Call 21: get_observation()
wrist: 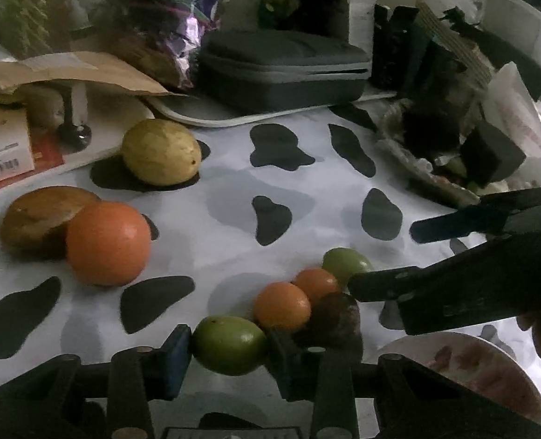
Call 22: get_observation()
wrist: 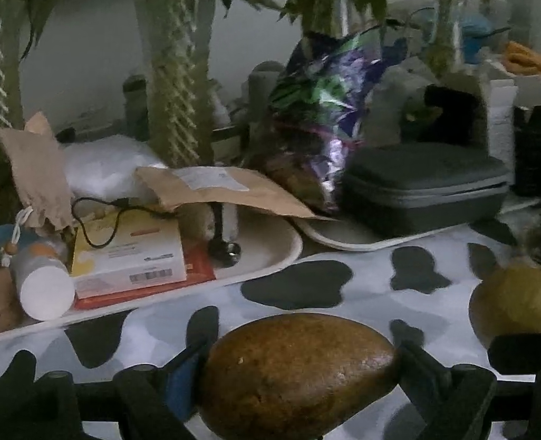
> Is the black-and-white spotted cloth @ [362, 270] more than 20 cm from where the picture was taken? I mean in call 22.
yes
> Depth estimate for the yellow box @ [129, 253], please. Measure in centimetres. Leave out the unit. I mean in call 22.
35.3
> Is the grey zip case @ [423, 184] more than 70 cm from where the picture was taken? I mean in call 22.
no
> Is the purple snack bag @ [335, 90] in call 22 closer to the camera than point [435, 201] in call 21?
no
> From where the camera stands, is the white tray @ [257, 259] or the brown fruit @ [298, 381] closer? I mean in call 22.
brown fruit
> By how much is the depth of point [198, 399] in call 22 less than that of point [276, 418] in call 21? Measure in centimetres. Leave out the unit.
4.7
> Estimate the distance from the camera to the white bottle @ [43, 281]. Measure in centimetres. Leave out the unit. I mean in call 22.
29.5
